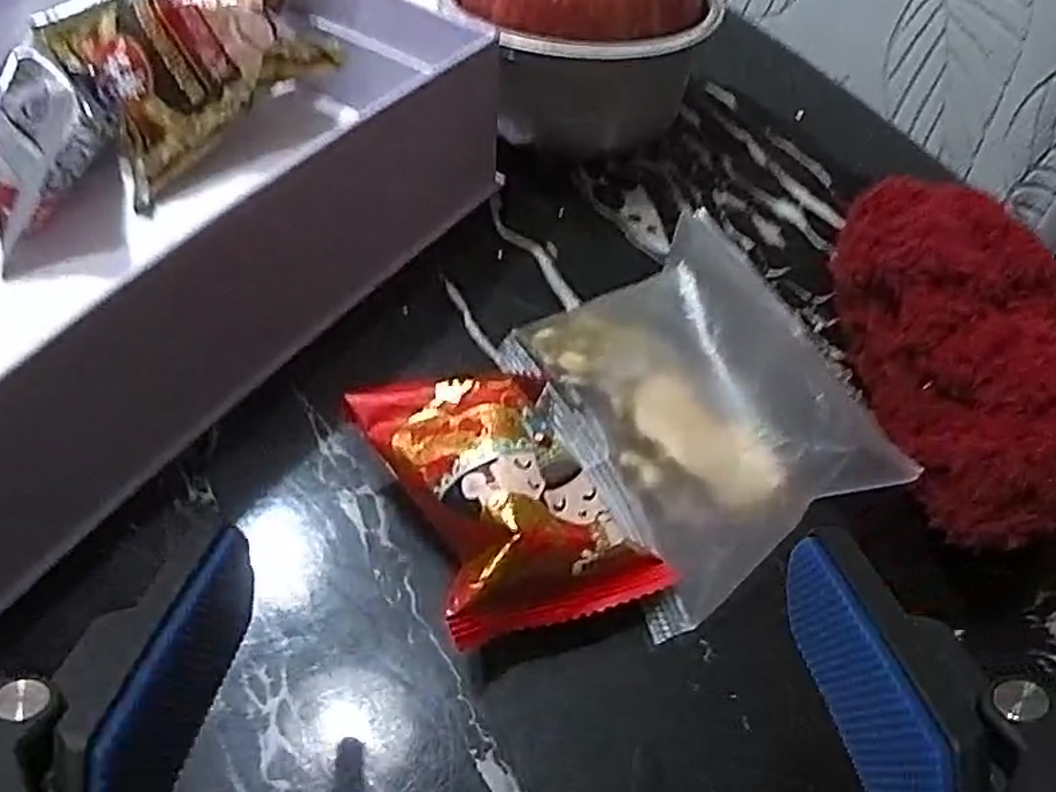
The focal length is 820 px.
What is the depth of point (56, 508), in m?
0.171
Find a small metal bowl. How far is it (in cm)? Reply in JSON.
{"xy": [579, 101], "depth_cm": 25.4}
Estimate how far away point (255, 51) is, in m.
0.251
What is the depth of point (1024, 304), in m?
0.176
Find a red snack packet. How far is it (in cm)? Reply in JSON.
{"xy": [527, 517], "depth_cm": 16.1}
